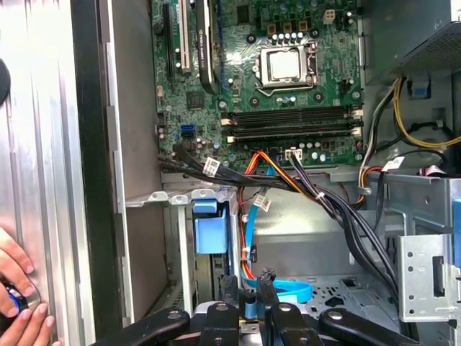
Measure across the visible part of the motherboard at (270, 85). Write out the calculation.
Physical size ≈ 24.9 cm
Opposite edges: (156, 85), (361, 85)
Size in pixels = 361 − 156 = 205 px
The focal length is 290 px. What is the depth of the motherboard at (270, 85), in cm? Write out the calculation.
Depth = focal length × physical size / size in pixels = 290 × 24.9 / 205 = 35.2 cm
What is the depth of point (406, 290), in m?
0.198
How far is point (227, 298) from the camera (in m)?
0.124
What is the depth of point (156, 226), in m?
0.345
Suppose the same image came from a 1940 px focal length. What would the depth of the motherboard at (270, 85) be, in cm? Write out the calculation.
Depth = focal length × physical size / size in pixels = 1940 × 24.9 / 205 = 235.6 cm
